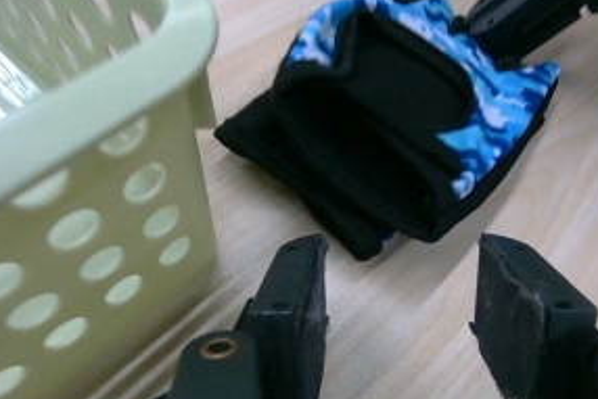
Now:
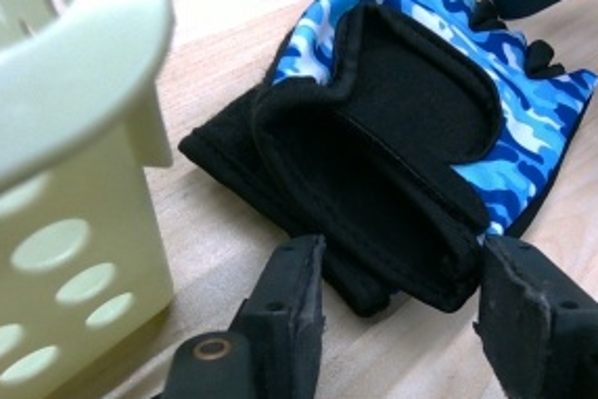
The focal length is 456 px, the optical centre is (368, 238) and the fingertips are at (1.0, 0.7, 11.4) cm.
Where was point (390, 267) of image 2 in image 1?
[382, 211]
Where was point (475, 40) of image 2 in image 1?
[453, 41]
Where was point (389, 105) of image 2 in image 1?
[382, 87]
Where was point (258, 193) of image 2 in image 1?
[276, 164]
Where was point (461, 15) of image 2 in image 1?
[440, 23]
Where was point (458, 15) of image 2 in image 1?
[439, 23]
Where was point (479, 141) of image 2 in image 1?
[456, 115]
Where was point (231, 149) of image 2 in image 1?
[254, 132]
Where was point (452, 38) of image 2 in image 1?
[432, 38]
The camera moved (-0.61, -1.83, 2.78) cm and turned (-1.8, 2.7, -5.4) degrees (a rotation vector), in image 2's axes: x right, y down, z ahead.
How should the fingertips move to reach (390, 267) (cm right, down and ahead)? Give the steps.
In image 1: (382, 211)
Lens distortion: small
Without the rotation = (382, 211) rotated by (1.8, -2.7, 5.4) degrees = (364, 197)
Disparity in y = 197 - 267 = -70 px
Pixels from centre = 197 - 238 = -41 px
Depth = (focal length × move down - pixels from centre × move ahead) / disparity = (456 × (-1.83) - (-41) × 2.78) / (-70) = (-834.48 - (-113.98)) / (-70) = -720.5 / (-70) = 10.3 cm
Right of the camera = (x - centre x) × depth / focal length = (390 - 368) × 10.3 / 456 = 0.5 cm
Down from the camera = (y - centre y) × depth / focal length = (267 - 238) × 10.3 / 456 = 0.7 cm
From the fingertips = (right, down, depth) - fingertips = (0.5, 0.7, 10.3) - (1.0, 0.7, 11.4) = (-0.5, 0.0, -1.1) cm
Between the fingers? yes
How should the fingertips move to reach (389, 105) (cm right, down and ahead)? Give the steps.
In image 1: (382, 87)
Lens distortion: small
Without the rotation = (382, 87) rotated by (1.8, -2.7, 5.4) degrees = (376, 72)
Disparity in y = 72 - 105 = -33 px
Pixels from centre = 72 - 238 = -166 px
Depth = (focal length × move down - pixels from centre × move ahead) / disparity = (456 × (-1.83) - (-166) × 2.78) / (-33) = (-834.48 - (-461.48)) / (-33) = -373 / (-33) = 11.3 cm
Right of the camera = (x - centre x) × depth / focal length = (389 - 368) × 11.3 / 456 = 0.5 cm
Down from the camera = (y - centre y) × depth / focal length = (105 - 238) × 11.3 / 456 = -3.3 cm
From the fingertips = (right, down, depth) - fingertips = (0.5, -3.3, 11.3) - (1.0, 0.7, 11.4) = (-0.5, -4.0, -0.1) cm
Between the fingers? no
